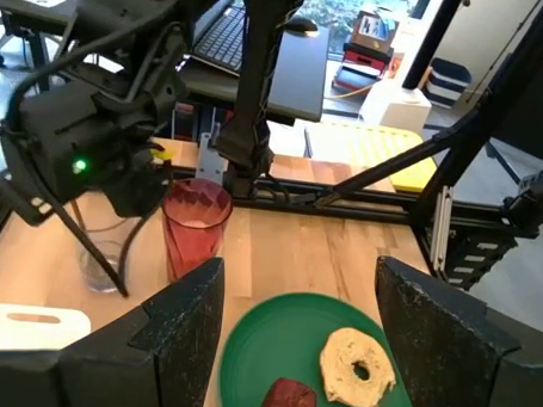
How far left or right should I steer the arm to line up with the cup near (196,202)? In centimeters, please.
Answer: Left by 9.7 cm
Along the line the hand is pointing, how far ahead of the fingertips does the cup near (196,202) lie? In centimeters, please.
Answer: 37.6 cm
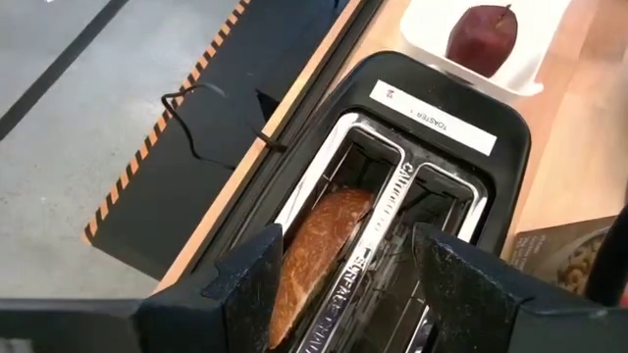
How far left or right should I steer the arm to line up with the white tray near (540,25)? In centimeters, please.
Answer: Right by 23.1 cm
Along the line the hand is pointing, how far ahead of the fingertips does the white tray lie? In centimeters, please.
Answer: 28.3 cm
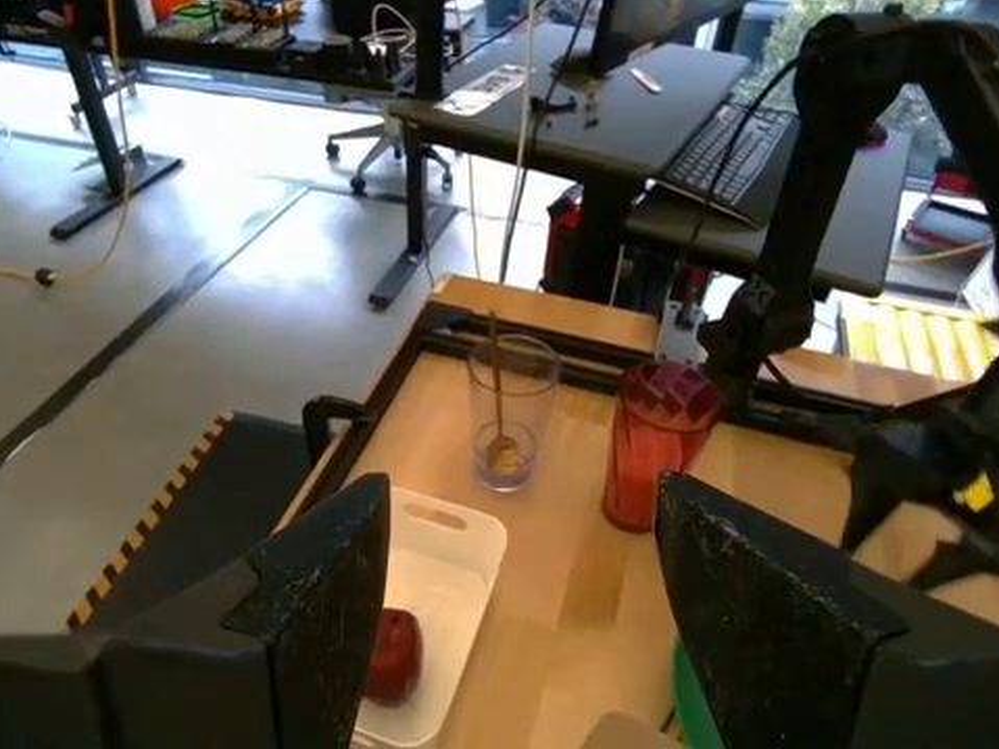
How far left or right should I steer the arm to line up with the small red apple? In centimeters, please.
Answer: Left by 5.3 cm
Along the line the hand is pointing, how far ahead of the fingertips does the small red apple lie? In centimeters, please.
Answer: 28.8 cm
